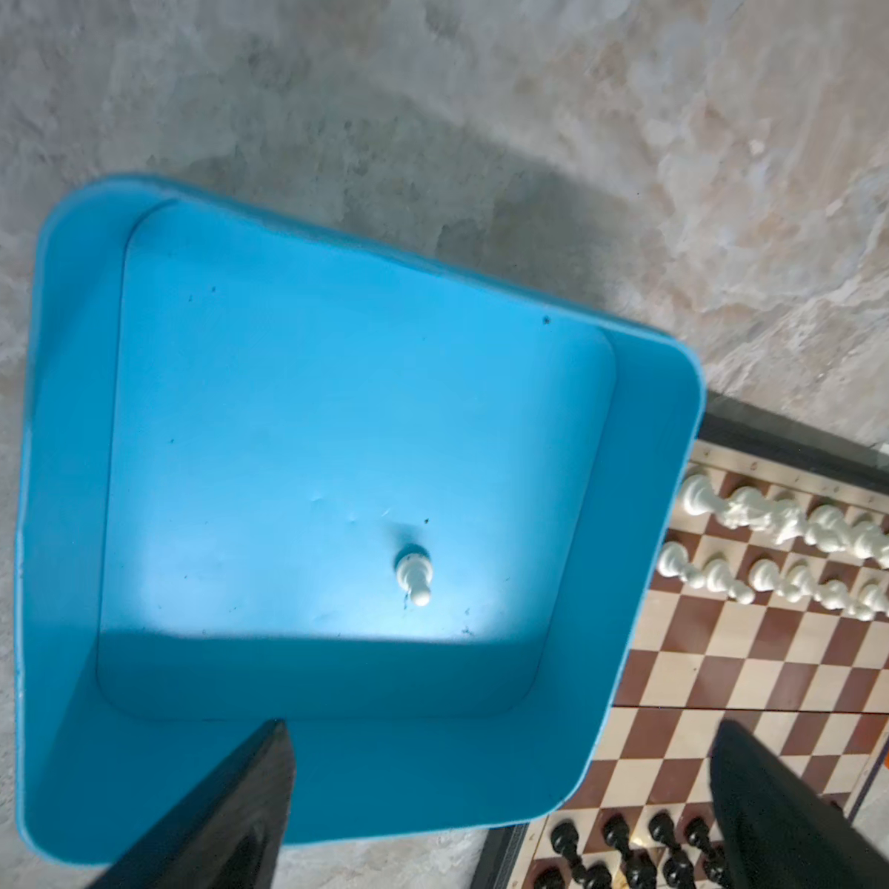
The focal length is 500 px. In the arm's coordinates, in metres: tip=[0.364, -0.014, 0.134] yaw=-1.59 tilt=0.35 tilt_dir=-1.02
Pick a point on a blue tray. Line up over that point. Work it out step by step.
Blue tray: pixel (31, 461)
Going straight down, the gripper lands at: (407, 505)
Gap right in the picture ≈ -0.091 m
Gap up in the picture ≈ 0.042 m
Picture right, in the arm's axes = (cos(yaw), sin(yaw)) = (cos(-1.59), sin(-1.59)) = (-0.019, -1.000)
Picture up, in the arm's axes = (-sin(yaw), cos(yaw)) = (1.000, -0.019)
Move = gap right × picture right + gap up × picture up = -0.091 × (-0.019, -1.000) + 0.042 × (1.000, -0.019) = (0.044, 0.090) m
New position = tip + move = (0.364, -0.014) + (0.044, 0.090) = (0.408, 0.076) m
Length of the move = √(0.044² + 0.090²) = 0.100 m
Lined up already (within 0.02 m)? 0.100 ≥ 0.02, so no
